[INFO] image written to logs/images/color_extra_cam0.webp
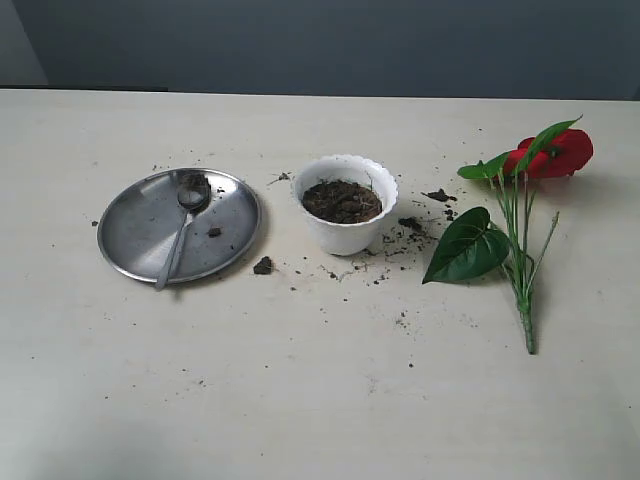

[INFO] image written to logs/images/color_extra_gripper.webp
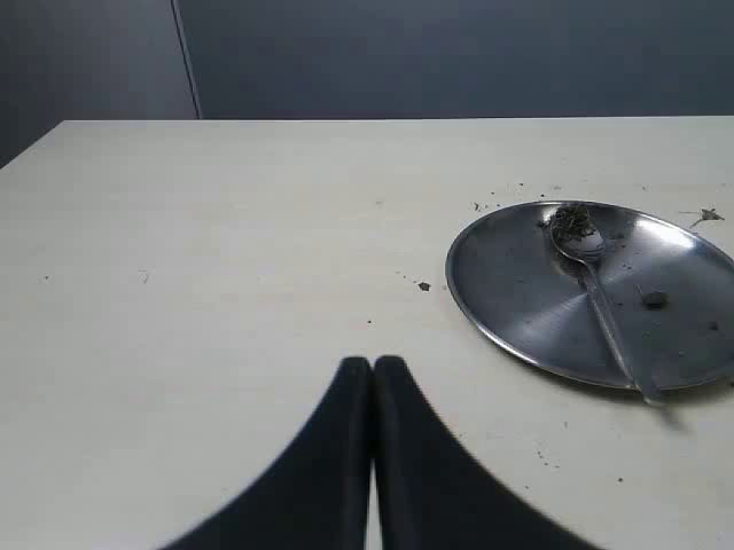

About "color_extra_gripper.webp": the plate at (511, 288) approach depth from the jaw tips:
10 in.
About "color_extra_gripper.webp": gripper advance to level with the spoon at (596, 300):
10 in.
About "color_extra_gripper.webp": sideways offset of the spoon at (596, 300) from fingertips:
Right 6 in.
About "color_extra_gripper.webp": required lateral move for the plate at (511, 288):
Right.
